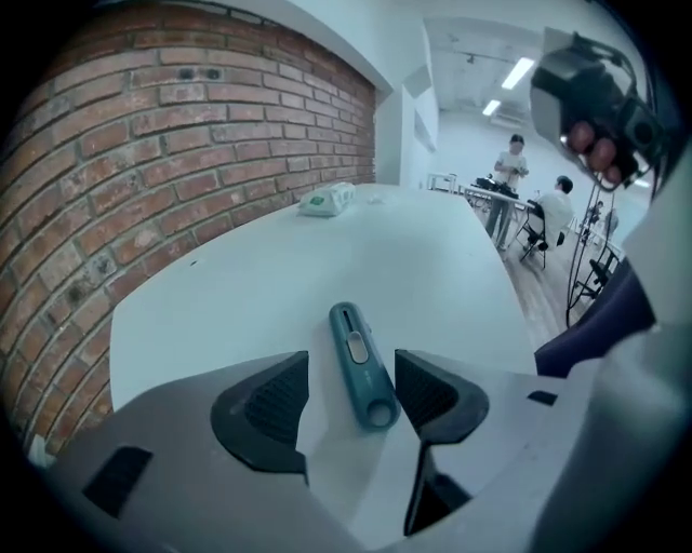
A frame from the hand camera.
1. Compare the depth of the white bench near <433, 281> and the surface at <228, 239>. Which is farther? Answer in a sentence. It may not be in the frame, in which case answer 'n/a'.
The farther one is the surface at <228, 239>.
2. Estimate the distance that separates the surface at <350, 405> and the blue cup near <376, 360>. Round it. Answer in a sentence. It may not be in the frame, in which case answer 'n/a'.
n/a
3. Depth-wise, which is further back, the surface at <311, 198> or the surface at <400, 339>? Tell me briefly.
Probably the surface at <311, 198>.
